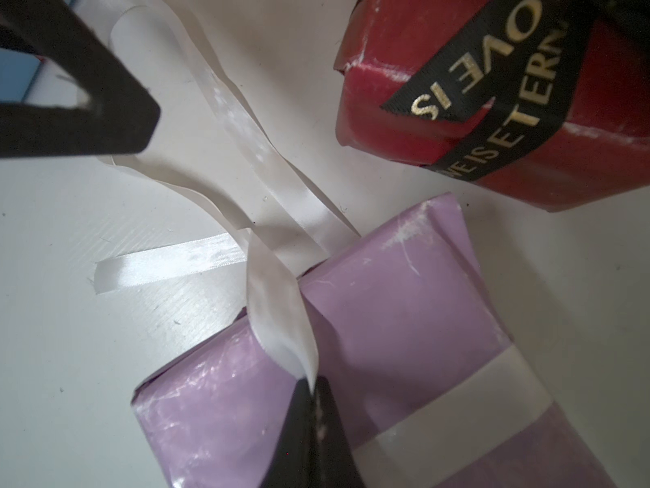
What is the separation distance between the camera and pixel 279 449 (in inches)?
2.58

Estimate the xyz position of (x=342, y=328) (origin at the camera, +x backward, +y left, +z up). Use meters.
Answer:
(-0.098, -0.006, -0.028)

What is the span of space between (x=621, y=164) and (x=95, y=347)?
297mm

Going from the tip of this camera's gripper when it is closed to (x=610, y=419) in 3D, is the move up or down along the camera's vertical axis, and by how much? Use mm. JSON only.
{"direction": "down", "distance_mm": 47}

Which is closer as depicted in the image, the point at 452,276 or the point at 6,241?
the point at 452,276

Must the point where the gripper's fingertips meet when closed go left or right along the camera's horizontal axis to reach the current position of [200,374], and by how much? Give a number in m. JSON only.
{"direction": "left", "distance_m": 0.041}

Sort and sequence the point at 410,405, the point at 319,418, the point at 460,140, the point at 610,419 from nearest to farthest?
the point at 319,418, the point at 410,405, the point at 460,140, the point at 610,419

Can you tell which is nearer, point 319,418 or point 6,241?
point 319,418

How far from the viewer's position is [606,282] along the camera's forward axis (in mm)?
177

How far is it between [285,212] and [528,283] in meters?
0.16

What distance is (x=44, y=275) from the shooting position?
18.0 centimetres

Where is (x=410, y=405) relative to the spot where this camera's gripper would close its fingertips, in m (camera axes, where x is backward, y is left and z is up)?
(-0.001, -0.034, -0.002)

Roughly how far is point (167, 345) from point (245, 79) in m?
0.18

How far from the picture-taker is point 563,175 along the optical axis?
0.13 meters

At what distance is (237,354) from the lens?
0.10 meters

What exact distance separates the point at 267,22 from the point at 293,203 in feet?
0.40

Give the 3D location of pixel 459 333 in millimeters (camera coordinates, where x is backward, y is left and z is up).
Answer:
(-98, -46, -29)

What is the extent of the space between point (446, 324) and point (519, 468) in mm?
49

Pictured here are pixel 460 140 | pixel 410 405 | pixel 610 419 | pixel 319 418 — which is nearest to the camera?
pixel 319 418

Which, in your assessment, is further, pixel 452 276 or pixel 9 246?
pixel 9 246

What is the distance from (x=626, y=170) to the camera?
4.58 inches

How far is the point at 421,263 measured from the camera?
0.10m

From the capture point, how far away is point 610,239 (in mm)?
178

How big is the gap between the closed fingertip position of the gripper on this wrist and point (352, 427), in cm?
1.8

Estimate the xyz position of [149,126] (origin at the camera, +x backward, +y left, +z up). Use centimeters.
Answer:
(-7.6, 5.2, 3.2)

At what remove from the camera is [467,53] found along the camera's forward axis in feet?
0.34

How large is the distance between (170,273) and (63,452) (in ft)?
0.43
